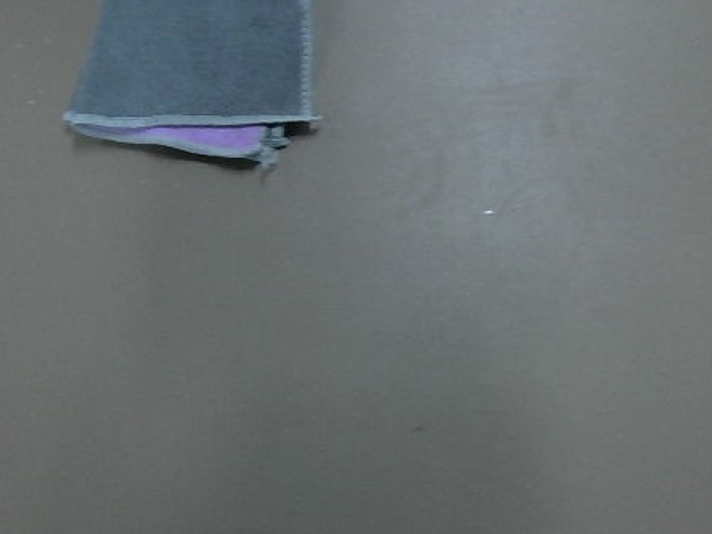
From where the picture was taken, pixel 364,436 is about 35.3 centimeters away.
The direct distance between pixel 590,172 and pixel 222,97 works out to 20.8 centimeters.
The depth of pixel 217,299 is 37.8 centimeters.
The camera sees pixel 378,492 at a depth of 34.4 centimeters.
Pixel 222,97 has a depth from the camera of 40.6 centimeters.
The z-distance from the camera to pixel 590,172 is 39.5 centimeters.
